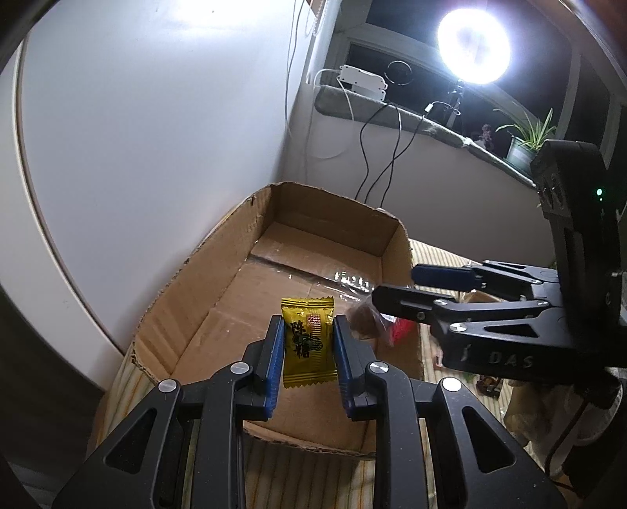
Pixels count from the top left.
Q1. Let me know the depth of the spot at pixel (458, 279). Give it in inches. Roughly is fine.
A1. 6 in

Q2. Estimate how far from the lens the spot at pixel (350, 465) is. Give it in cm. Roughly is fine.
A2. 13 cm

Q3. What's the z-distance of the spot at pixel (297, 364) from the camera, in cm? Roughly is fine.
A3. 11 cm

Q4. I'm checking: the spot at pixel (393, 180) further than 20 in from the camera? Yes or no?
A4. Yes

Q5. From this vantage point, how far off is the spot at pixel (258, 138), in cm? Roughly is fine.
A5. 39 cm

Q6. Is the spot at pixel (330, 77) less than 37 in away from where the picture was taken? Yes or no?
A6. Yes

